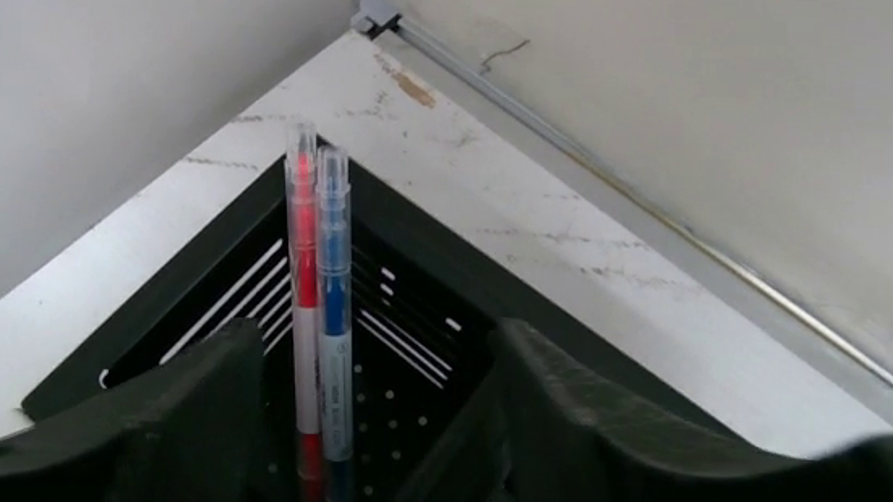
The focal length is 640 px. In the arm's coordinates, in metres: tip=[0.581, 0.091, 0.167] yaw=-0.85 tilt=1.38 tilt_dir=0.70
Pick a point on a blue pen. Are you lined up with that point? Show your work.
Blue pen: at (339, 310)
Going straight down, the gripper lands at: (362, 447)
Offset right in the picture: about -0.009 m
Offset up in the picture: about 0.014 m
Picture right, in the arm's axes = (cos(yaw), sin(yaw)) = (cos(-0.85), sin(-0.85)) = (0.660, -0.751)
Picture up, in the arm's axes = (-sin(yaw), cos(yaw)) = (0.751, 0.660)
Move = offset right * picture right + offset up * picture up = -0.009 * (0.660, -0.751) + 0.014 * (0.751, 0.660) = (0.005, 0.016) m
Goal = tip + move = (0.581, 0.091) + (0.005, 0.016) = (0.586, 0.107) m
Distance to move = sqrt(0.005^2 + 0.016^2) = 0.017 m
Lined up (within 0.02 m)? 0.017 < 0.02, so yes
